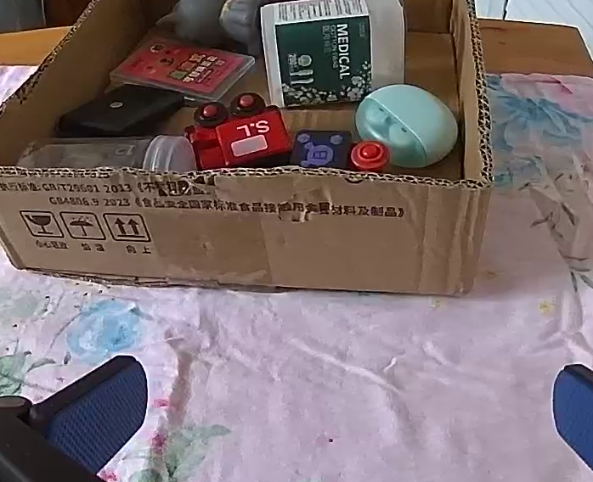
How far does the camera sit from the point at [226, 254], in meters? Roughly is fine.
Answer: 0.30m
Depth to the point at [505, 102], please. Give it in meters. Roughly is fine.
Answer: 0.40m
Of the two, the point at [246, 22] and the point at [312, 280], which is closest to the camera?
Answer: the point at [312, 280]
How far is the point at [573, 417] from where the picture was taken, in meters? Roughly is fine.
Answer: 0.12m
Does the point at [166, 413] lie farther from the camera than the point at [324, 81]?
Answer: no
